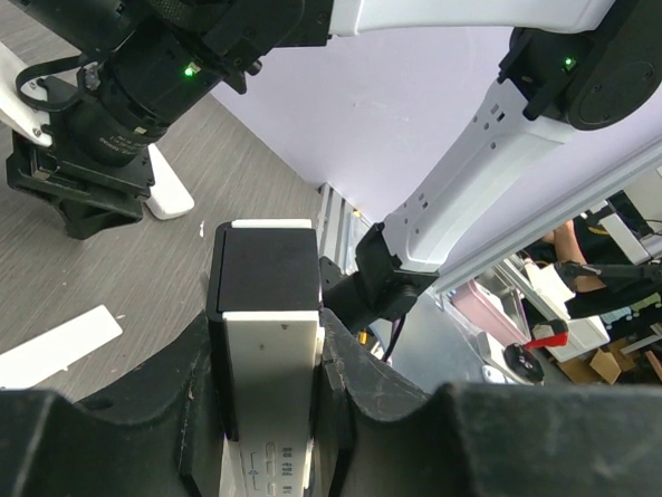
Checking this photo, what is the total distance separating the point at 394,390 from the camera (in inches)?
3.22

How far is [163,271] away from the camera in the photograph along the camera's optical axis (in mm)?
446

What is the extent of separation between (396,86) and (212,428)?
2.341 feet

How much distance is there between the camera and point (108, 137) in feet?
0.970

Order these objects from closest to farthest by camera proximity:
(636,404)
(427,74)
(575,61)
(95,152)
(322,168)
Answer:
1. (636,404)
2. (95,152)
3. (575,61)
4. (427,74)
5. (322,168)

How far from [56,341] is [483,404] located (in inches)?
14.21

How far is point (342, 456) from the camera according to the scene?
0.230ft

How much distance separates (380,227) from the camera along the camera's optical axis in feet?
1.735

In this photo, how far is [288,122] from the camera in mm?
773

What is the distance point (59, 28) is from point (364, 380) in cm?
25.2

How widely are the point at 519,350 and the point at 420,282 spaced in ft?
1.705

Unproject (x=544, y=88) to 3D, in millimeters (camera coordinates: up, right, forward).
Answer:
(117, 155, 374)

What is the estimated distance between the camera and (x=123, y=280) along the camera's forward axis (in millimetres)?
404

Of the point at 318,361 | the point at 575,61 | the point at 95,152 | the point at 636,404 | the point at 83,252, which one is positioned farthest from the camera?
the point at 83,252

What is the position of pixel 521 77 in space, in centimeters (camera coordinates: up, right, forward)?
(13.4, 14.8, 39.7)

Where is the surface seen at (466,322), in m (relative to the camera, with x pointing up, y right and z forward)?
(-0.141, 0.255, 0.956)

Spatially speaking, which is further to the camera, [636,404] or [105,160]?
[105,160]

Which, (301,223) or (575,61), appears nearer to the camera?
(301,223)

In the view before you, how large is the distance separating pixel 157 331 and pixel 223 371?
0.325 m

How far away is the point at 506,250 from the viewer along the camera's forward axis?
0.871 metres

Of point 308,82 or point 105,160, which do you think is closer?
point 105,160

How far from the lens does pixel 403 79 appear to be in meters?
0.736

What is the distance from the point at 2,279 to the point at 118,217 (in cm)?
9.4
